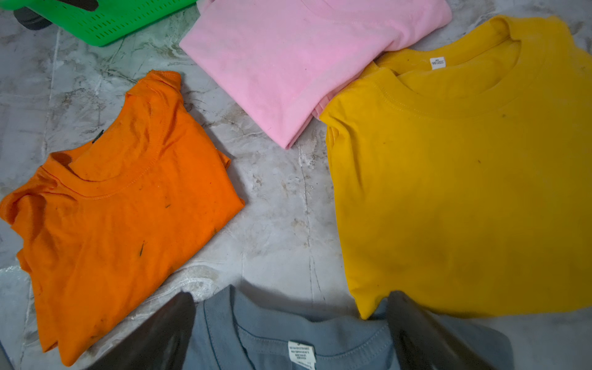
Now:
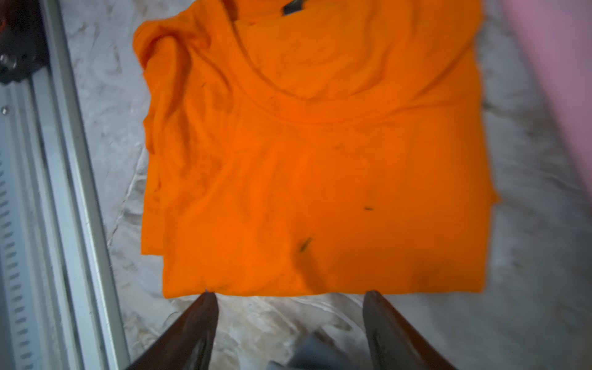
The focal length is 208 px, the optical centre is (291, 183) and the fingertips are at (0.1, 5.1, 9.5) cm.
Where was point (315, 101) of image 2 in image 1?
[121, 174]
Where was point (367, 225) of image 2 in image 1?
[170, 214]
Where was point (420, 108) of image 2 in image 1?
[172, 144]
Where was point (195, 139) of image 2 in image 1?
[59, 242]
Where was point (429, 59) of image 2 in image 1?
[162, 122]
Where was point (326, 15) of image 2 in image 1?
[111, 133]
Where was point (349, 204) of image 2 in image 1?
[157, 211]
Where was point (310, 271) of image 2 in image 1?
[150, 262]
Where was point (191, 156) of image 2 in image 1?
[58, 253]
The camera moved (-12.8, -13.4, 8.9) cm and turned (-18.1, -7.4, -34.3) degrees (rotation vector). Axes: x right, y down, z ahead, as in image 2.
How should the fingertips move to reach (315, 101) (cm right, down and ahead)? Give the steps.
Match in image 1: (121, 174)
Lens distortion: small
Corrected for the turn = (121, 174) rotated by (18.1, 7.4, 34.3) degrees = (196, 18)
Parallax in x = 196 − 315 = -119 px
Pixels from centre = 196 − 291 = -95 px
Depth = (focal length × move right − pixels from centre × move ahead) / parallax = (208 × (-12.8) − (-95) × 8.9) / (-119) = (-2662.4 − (-845.5)) / (-119) = -1816.9 / (-119) = 15.3 cm
Right of the camera ≈ 1.8 cm
Down from the camera ≈ -5.6 cm
Offset = (right, down, depth) − fingertips = (1.8, -5.6, 15.3) − (0.1, 5.1, 9.5) = (1.7, -10.7, 5.8) cm
Is that point where the fingertips would close? no
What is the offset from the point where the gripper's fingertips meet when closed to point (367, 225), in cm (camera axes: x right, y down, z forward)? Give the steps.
Match in image 1: (170, 214)
Lens distortion: small
Corrected for the turn = (170, 214) rotated by (18.1, 7.4, 34.3) degrees = (220, 86)
Parallax in x = 220 − 367 = -147 px
Pixels from centre = 220 − 291 = -71 px
Depth = (focal length × move right − pixels from centre × move ahead) / parallax = (208 × (-12.8) − (-71) × 8.9) / (-147) = (-2662.4 − (-631.9)) / (-147) = -2030.5 / (-147) = 13.8 cm
Right of the camera ≈ 5.0 cm
Down from the camera ≈ 2.6 cm
Offset = (right, down, depth) − fingertips = (5.0, 2.6, 13.8) − (0.1, 5.1, 9.5) = (4.9, -2.5, 4.3) cm
Is that point where the fingertips would close? no
